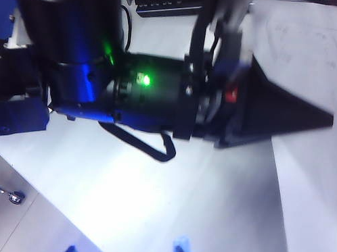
Say whether the arm needs to shift left or right to align with the paper at pixel (x=319, y=192).
Right

Moving forward 9 centimetres along where it's aimed, does the hand stay short of the paper at pixel (x=319, y=192)? Yes or no?
Yes

